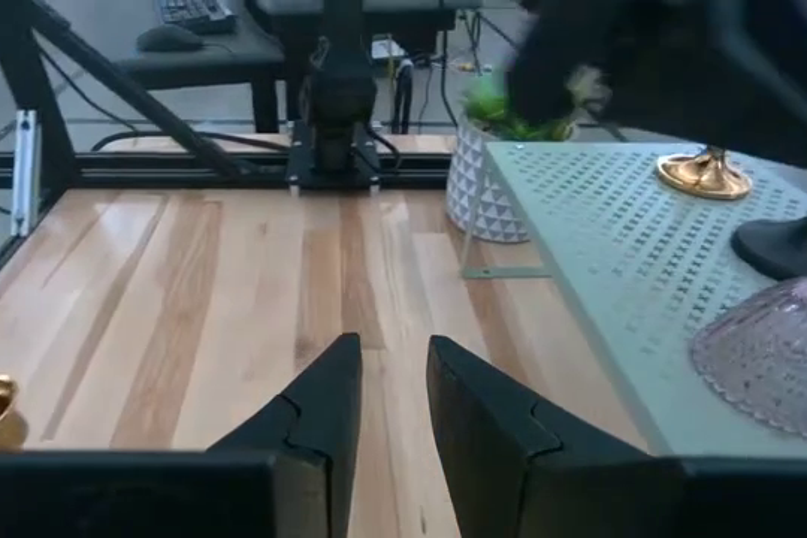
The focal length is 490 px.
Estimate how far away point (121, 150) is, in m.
0.713
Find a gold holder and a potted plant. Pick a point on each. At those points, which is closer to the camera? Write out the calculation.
Gold holder: at (698, 174), depth ≈ 37.2 cm
Potted plant: at (489, 124), depth ≈ 51.6 cm
Comparison: 37.2 < 51.6
Closer: gold holder
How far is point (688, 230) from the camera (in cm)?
32.8
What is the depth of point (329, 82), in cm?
55.5
